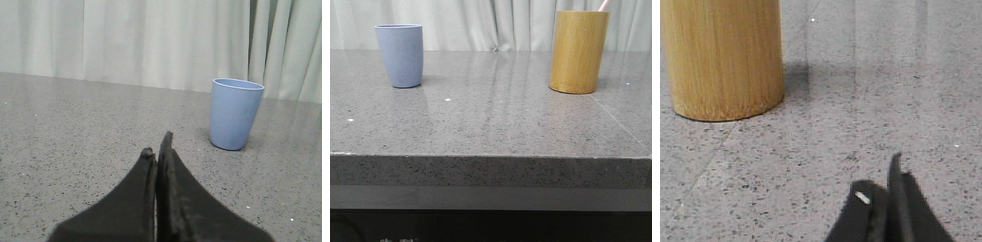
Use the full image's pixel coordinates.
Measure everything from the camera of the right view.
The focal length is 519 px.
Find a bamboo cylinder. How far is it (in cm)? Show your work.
Pixel: (717, 14)
Edges: (660, 20), (779, 12)
Size in the image = √((779 - 660)² + (20 - 12)²) = 119 px
Physical size ≈ 7.7 cm
Distance = focal length × physical size / size in the image = 519 × 7.7 / 119 = 33.6 cm
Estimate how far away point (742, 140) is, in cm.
33.5
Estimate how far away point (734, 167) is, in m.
0.31
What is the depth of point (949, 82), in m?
0.42
